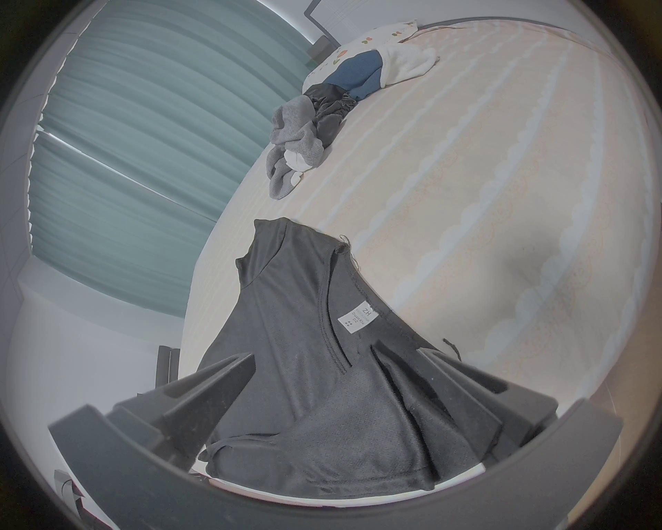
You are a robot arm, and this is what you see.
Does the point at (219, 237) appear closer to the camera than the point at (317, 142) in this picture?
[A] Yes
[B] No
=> B
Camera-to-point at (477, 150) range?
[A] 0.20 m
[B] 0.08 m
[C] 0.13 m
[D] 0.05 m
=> C
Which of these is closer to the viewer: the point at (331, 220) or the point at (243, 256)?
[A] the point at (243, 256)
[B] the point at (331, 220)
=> B
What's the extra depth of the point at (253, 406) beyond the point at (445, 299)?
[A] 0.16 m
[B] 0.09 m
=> B
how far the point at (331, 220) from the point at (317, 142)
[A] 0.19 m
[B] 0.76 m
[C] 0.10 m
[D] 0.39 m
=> A
